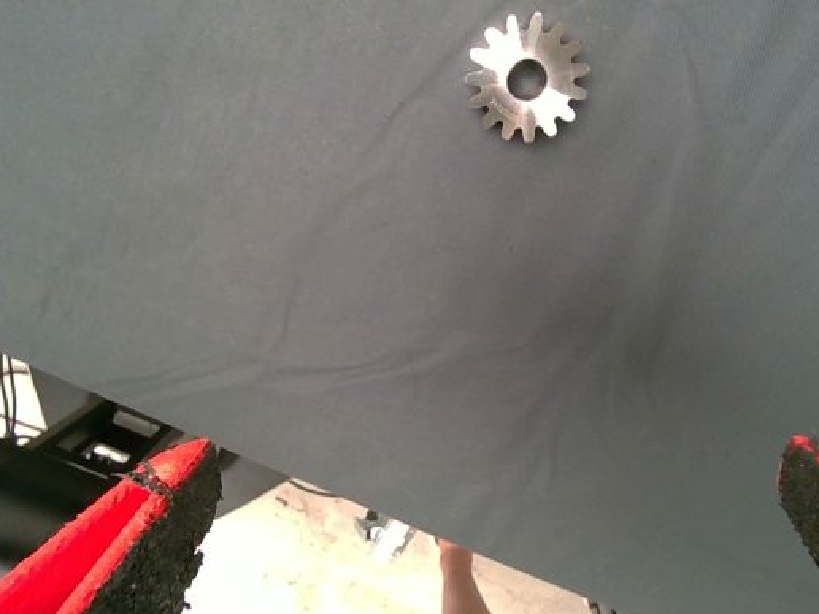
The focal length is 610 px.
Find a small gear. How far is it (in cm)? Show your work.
Location: (519, 49)
Edge pixels: (499, 121), (559, 23)
Span in pixels = sqrt((559 - 499)^2 + (121 - 23)^2) = 115 px
Actual span: about 4.8 cm
Distance = focal length * actual span / span in pixels = 610 * 4.8 / 115 = 25.5 cm
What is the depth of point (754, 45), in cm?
27.3
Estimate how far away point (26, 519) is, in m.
0.565
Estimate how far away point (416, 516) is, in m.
0.381
